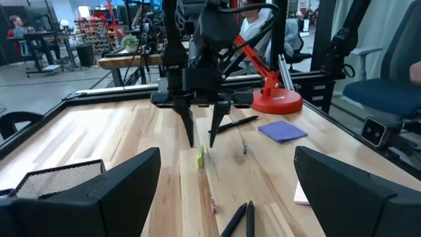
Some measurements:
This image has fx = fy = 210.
the clip at [200, 157] offset from the gripper tips along pointing direction	249 mm
